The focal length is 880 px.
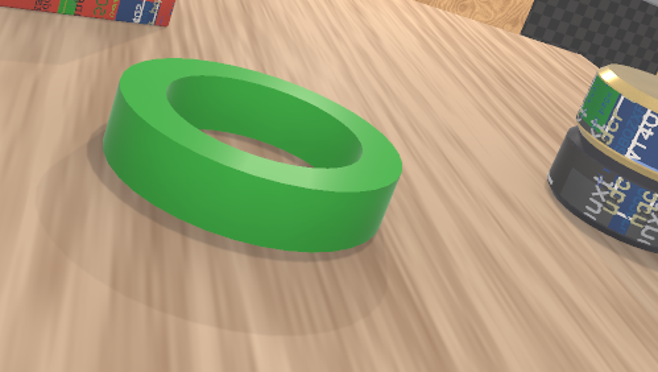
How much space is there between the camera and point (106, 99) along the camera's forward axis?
36.3 centimetres

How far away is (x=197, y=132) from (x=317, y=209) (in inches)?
1.88

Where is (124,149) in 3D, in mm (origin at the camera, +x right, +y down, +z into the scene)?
(-68, -12, 304)

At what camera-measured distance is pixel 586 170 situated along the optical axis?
0.419 metres

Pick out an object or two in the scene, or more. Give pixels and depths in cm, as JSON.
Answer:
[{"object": "can", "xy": [628, 201], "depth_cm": 40.7}]

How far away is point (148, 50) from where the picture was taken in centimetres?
43.4

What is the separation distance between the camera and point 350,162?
0.351 m

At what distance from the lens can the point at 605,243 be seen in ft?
1.338

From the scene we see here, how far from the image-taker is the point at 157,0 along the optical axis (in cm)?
46.6

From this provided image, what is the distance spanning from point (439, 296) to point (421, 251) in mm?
31

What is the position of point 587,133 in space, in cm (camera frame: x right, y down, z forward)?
(12.6, -2.5, 42.1)

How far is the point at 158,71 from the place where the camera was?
1.116ft

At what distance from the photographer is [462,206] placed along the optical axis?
389 mm
